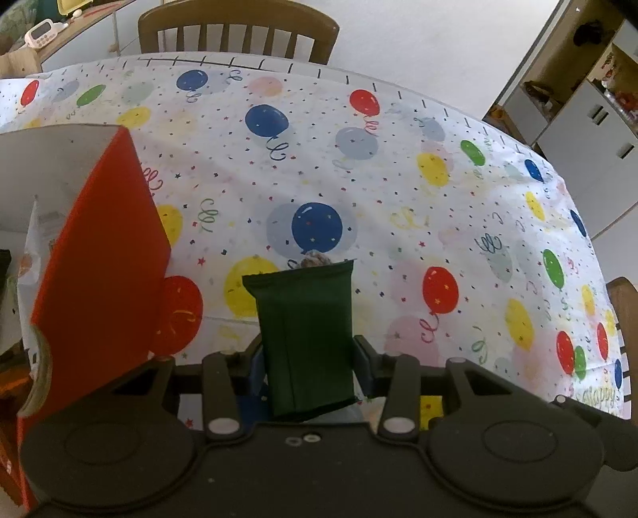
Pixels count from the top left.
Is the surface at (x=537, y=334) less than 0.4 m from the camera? yes
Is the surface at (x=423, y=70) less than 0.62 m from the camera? no
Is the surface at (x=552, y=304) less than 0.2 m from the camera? no
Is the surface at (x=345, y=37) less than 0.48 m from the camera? no
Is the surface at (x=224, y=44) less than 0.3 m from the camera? no
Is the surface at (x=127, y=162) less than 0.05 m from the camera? no
